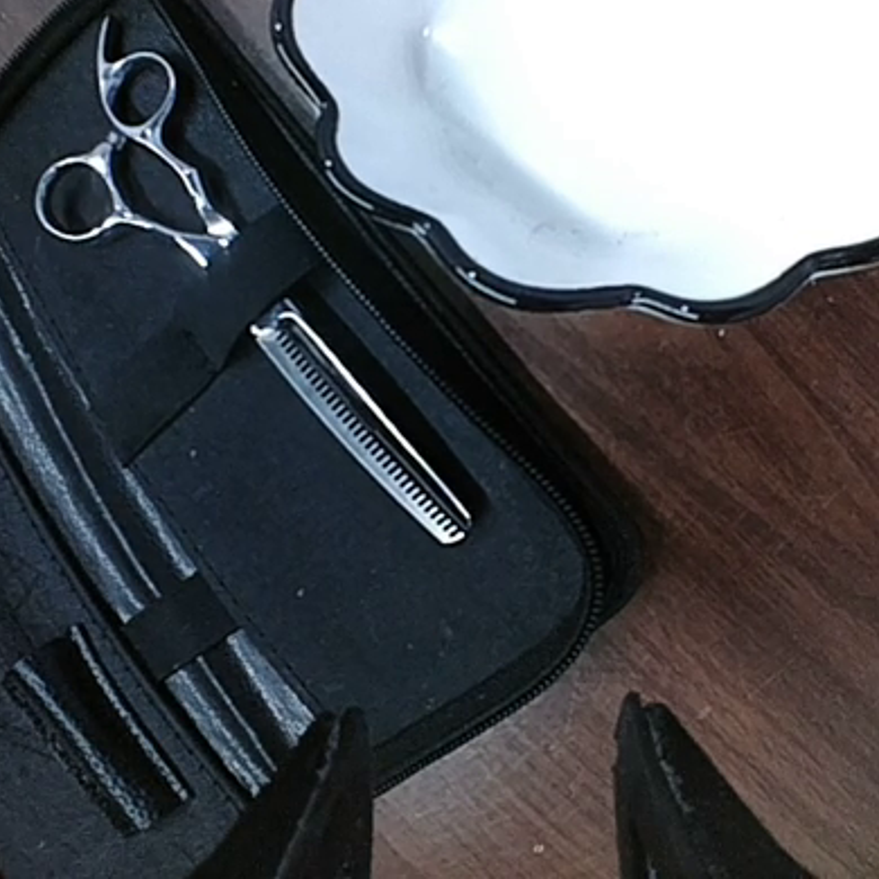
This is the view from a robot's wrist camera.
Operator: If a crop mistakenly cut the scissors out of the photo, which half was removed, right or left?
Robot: Left.
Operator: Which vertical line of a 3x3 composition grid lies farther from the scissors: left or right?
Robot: Right.
